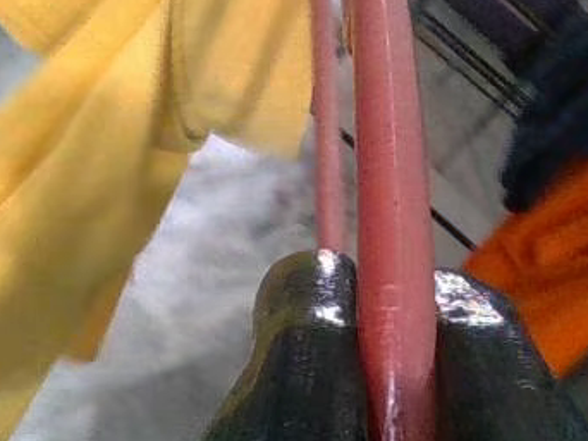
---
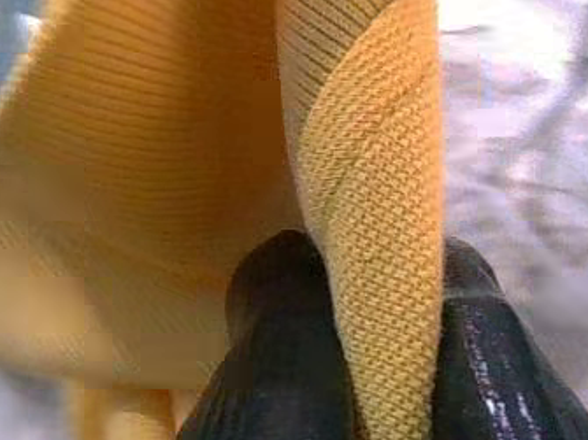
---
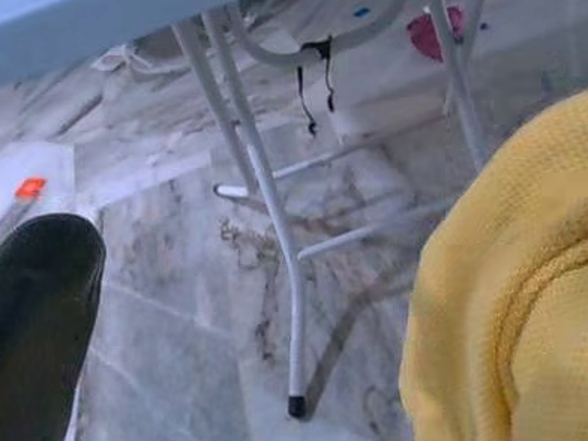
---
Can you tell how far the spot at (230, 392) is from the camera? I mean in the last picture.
947 millimetres
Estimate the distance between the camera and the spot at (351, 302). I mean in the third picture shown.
1003 millimetres
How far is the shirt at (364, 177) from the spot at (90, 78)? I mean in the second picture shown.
34 millimetres
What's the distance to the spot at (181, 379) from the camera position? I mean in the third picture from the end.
964 millimetres
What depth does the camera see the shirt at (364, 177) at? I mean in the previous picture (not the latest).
62 millimetres
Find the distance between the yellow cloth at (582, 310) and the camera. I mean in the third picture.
73 millimetres
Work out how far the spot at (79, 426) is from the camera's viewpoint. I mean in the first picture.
850 millimetres
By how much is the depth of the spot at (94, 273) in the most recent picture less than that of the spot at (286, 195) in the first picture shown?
1221 millimetres
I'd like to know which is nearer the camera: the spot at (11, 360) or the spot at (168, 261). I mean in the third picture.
the spot at (11, 360)
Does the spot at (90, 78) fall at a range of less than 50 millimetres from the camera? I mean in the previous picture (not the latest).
no
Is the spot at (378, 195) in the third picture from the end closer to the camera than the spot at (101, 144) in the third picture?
yes
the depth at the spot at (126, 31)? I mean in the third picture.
412 millimetres
